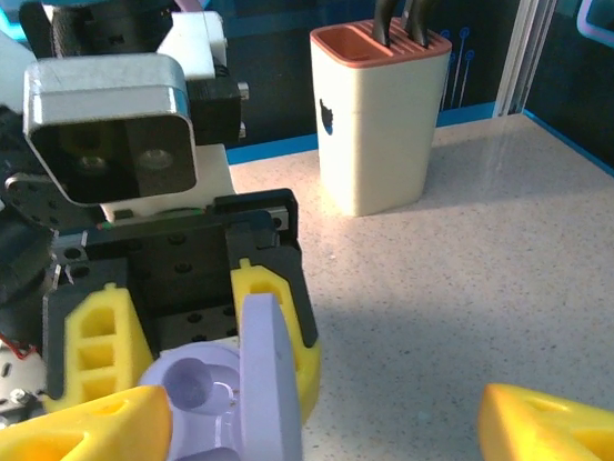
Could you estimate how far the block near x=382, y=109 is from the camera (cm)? It's roughly 47.9 cm from the lens.
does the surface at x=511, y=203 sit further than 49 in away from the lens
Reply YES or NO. NO
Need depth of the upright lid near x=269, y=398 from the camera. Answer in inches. Around 3.6 in.
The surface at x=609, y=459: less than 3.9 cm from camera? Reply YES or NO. NO
